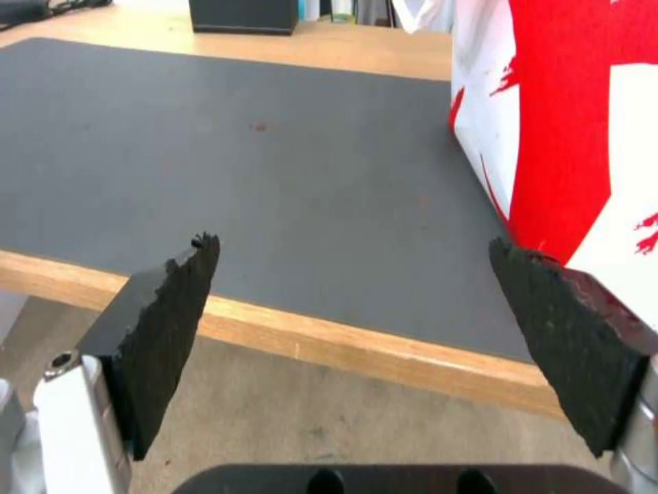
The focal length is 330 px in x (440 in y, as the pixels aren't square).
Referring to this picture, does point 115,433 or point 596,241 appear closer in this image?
point 115,433

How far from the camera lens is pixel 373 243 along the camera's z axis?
0.916 ft

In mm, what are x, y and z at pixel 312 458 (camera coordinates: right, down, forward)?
(-44, 457, 958)

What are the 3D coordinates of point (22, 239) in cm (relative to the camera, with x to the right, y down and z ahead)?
(-25.3, -0.5, 27.7)

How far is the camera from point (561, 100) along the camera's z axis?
0.633ft

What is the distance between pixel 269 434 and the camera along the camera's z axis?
0.990 m

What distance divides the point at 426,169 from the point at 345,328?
187mm

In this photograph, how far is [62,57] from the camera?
557mm

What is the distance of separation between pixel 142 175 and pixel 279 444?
0.804 meters

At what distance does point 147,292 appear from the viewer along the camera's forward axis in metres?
0.089

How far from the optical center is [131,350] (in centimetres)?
7.6

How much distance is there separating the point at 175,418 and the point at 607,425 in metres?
1.117

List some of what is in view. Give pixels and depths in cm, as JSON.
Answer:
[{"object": "red-and-white bag wall", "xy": [569, 116], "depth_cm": 19.1}]

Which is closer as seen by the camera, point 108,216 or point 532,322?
point 532,322

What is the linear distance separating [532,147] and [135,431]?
0.245 metres

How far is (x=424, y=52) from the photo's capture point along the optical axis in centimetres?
61.7

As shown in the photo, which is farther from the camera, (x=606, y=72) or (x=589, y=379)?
(x=606, y=72)

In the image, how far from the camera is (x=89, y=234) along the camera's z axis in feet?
0.923
